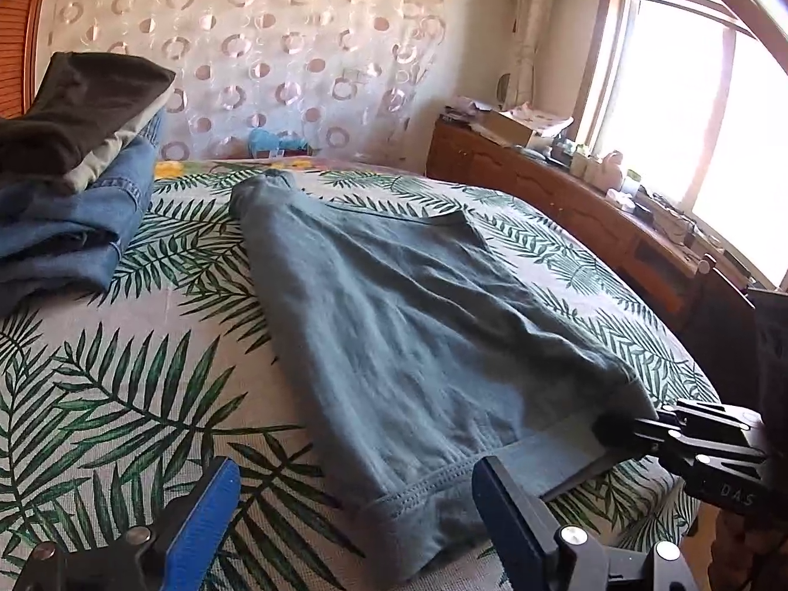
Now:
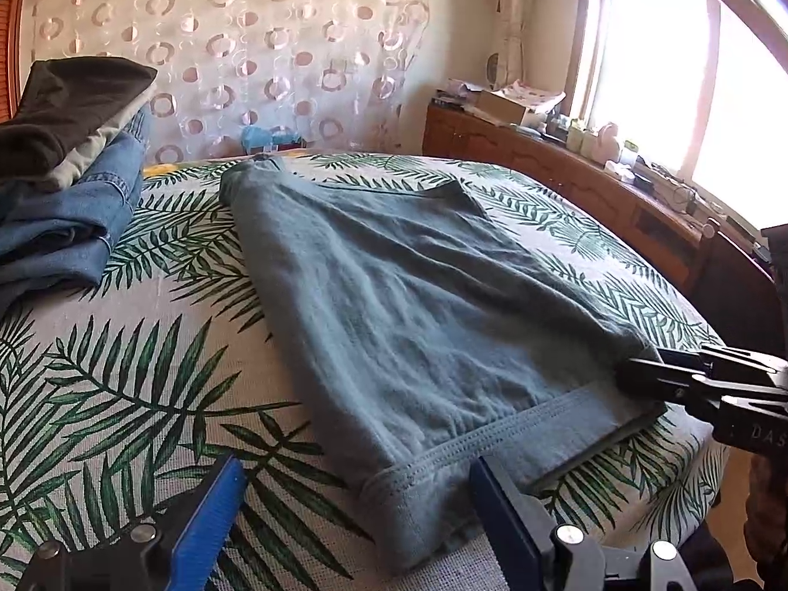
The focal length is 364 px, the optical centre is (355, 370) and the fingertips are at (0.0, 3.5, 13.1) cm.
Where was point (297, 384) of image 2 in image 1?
[301, 409]
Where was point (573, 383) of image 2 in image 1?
[558, 415]
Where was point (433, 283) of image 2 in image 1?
[431, 316]
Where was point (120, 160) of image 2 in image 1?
[135, 166]
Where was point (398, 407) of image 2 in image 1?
[394, 436]
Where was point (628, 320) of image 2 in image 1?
[616, 356]
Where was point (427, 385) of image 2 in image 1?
[422, 416]
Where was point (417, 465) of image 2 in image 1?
[408, 494]
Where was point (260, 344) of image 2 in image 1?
[266, 366]
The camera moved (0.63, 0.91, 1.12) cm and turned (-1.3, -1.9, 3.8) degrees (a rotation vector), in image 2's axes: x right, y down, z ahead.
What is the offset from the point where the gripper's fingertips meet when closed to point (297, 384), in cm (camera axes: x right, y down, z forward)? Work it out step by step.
In image 1: (301, 409)
Lens distortion: small
Corrected for the turn = (301, 409) rotated by (1.3, 1.9, -3.8) degrees = (316, 404)
Parallax in y = 404 - 384 = 20 px
Pixels from centre = 404 - 370 = 34 px
Depth = (focal length * move down - pixels from centre * move ahead) / parallax = (364 * 0.91 - 34 * 1.12) / 20 = (331.24 - 38.08) / 20 = 293.16 / 20 = 14.7 cm
Right of the camera = (x - centre x) * depth / focal length = (297 - 355) * 14.7 / 364 = -2.3 cm
Down from the camera = (y - centre y) * depth / focal length = (384 - 370) * 14.7 / 364 = 0.6 cm
Offset = (right, down, depth) - fingertips = (-2.3, 0.6, 14.7) - (0.0, 3.5, 13.1) = (-2.3, -2.9, 1.6) cm
Between the fingers? no
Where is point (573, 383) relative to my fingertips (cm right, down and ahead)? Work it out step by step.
In image 1: (558, 415)
Lens distortion: too large to triangulate
Depth by eye: about 15.3 cm
Right of the camera: about 10.6 cm
Down from the camera: about 0.6 cm
Offset = (right, down, depth) - fingertips = (10.6, 0.6, 15.3) - (0.0, 3.5, 13.1) = (10.6, -2.9, 2.2) cm
Between the fingers? no
